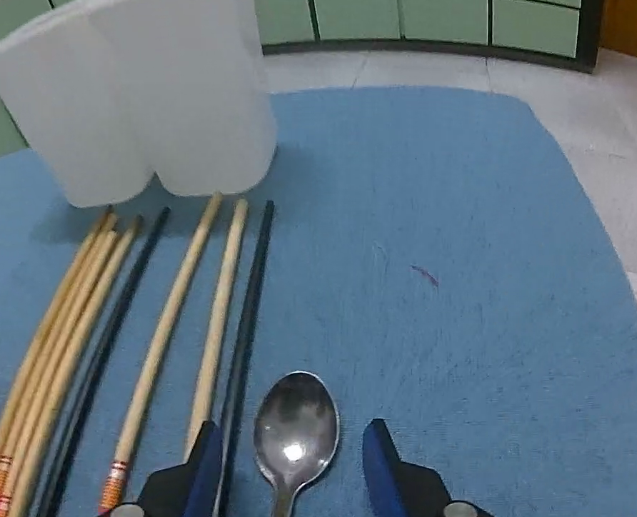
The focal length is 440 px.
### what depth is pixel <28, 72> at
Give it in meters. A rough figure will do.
0.17 meters

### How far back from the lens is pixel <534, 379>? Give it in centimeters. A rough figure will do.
14 centimeters

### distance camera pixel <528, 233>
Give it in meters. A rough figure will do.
0.19 meters

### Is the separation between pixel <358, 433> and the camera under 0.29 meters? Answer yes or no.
yes

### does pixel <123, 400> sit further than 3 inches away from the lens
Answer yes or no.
yes

